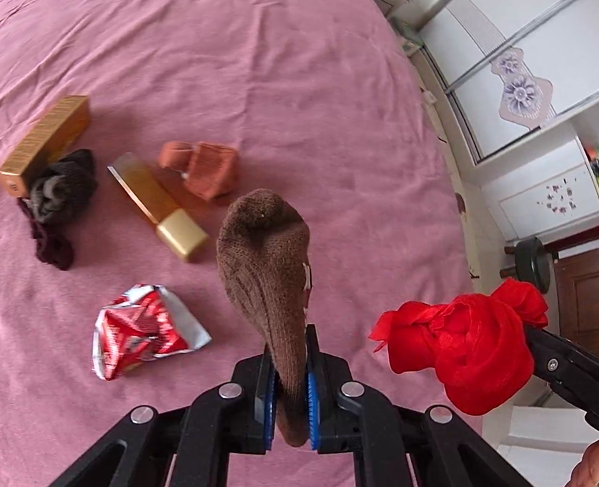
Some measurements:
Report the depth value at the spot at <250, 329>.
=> I'd say 24.0 centimetres.
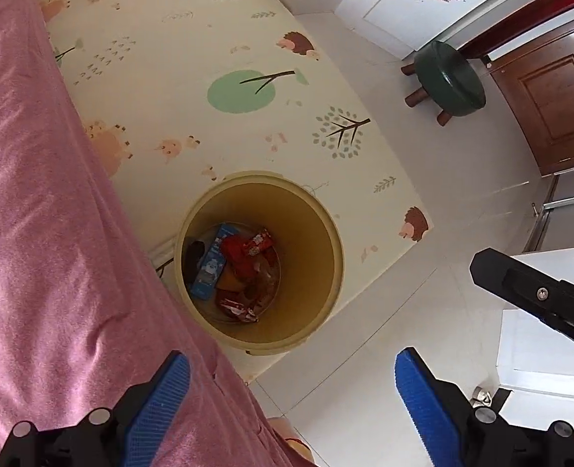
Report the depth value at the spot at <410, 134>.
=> I'd say 107.5 centimetres.
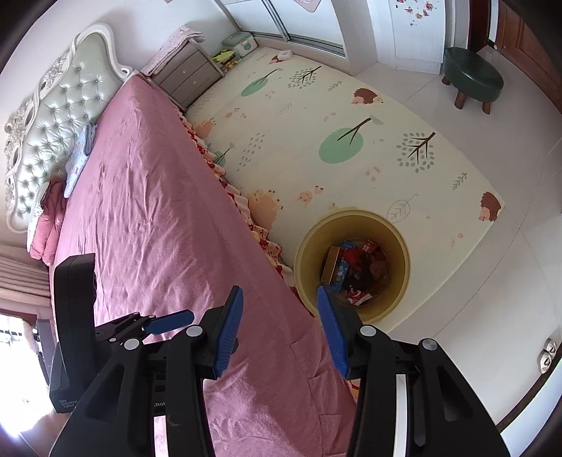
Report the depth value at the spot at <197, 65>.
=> I'd say 111.2 centimetres.
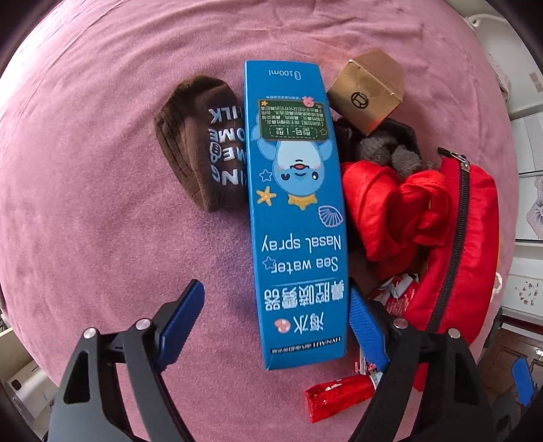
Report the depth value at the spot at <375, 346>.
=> I'd say 6.5 centimetres.
